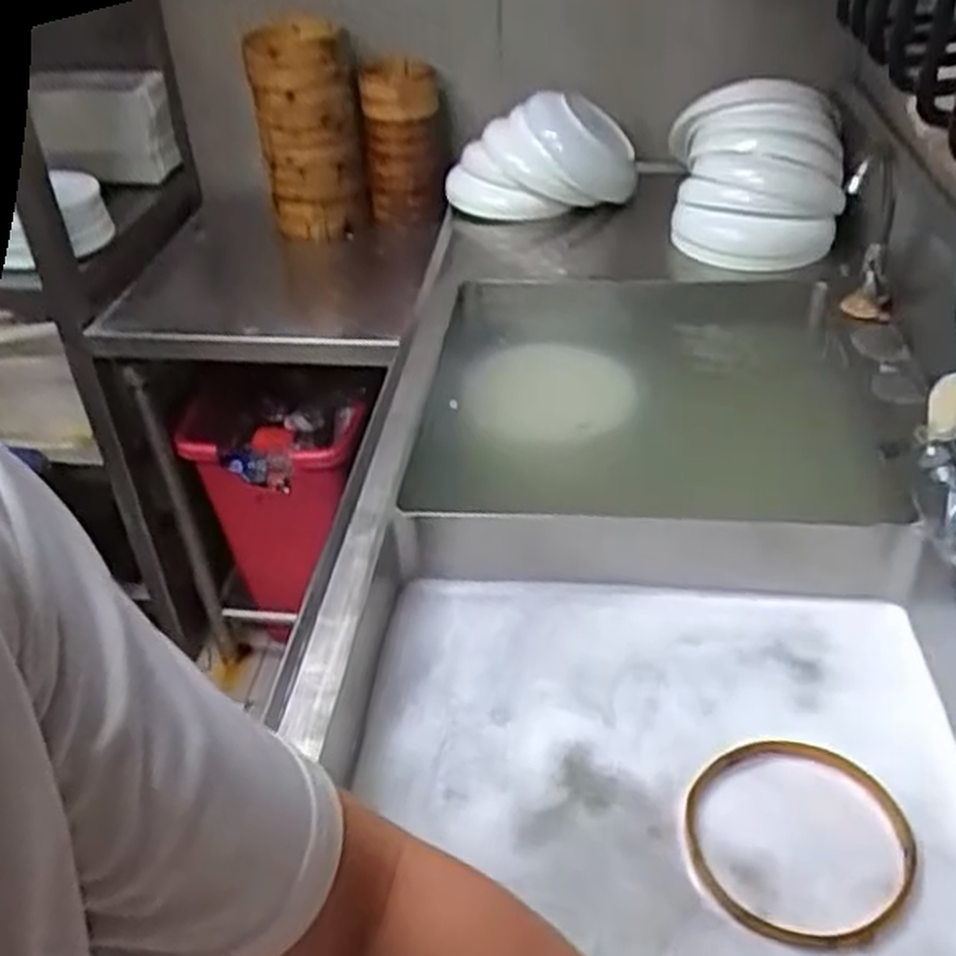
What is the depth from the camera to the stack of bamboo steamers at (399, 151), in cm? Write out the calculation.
Edges: (395, 56), (412, 224)
Real span across the view ~ 30.6 cm
Span in pixels = sqrt((412 - 395)**2 + (224 - 56)**2) = 169 px
Focal length ~ 910 px
Distance = focal length * real span / span in pixels = 910 * 30.6 / 169 = 164.8 cm
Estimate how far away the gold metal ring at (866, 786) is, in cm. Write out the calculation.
Edges: (683, 844), (916, 844)
Real span across the view ~ 18.2 cm
Span in pixels = 916 - 683 = 233 px
Distance = focal length * real span / span in pixels = 910 * 18.2 / 233 = 71.1 cm
